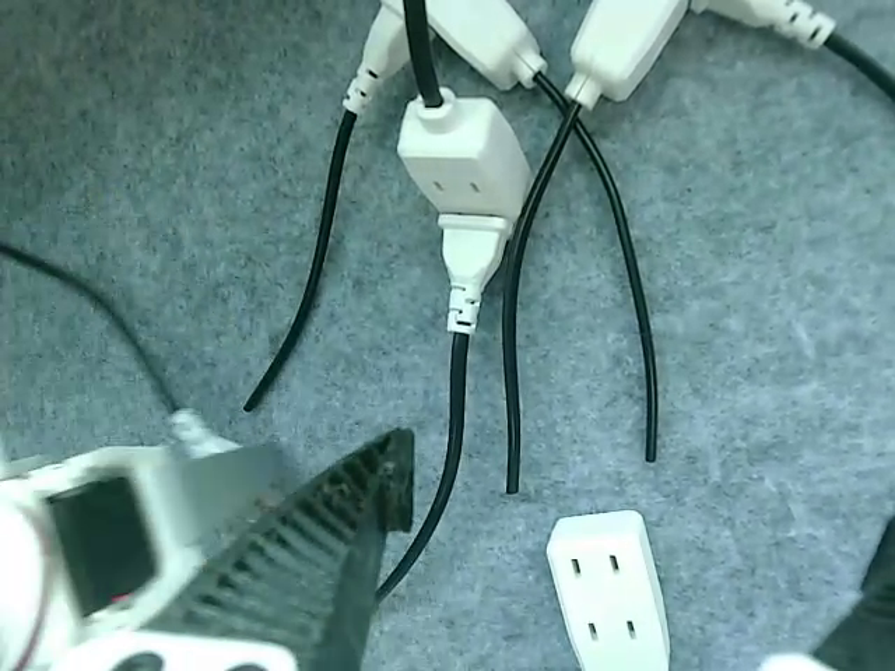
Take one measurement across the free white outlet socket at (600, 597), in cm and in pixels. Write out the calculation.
Physical size ~ 3.1 cm
Opposite edges: (561, 606), (659, 584)
Size in pixels = sqrt((659 - 561)**2 + (606 - 584)**2) = 100 px
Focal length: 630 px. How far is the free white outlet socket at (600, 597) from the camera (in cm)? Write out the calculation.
Depth = focal length * physical size / size in pixels = 630 * 3.1 / 100 = 19.5 cm
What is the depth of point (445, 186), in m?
0.19
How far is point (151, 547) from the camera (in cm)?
16.9
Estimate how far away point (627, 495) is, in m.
0.21
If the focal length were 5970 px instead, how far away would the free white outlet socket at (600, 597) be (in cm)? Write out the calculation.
Depth = focal length * physical size / size in pixels = 5970 * 3.1 / 100 = 185.1 cm
